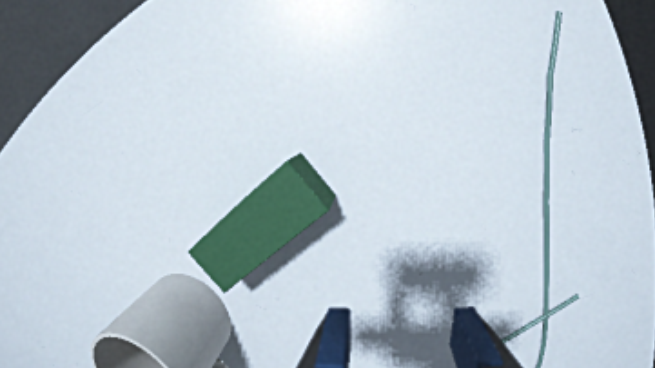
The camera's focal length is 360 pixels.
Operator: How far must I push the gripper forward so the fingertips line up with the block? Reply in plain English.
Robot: About 0.108 meters, forward only.
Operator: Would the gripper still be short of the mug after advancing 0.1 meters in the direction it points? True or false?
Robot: False.
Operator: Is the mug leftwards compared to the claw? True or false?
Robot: True.
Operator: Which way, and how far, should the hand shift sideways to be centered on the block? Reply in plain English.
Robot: Approximately 0.075 meters left.
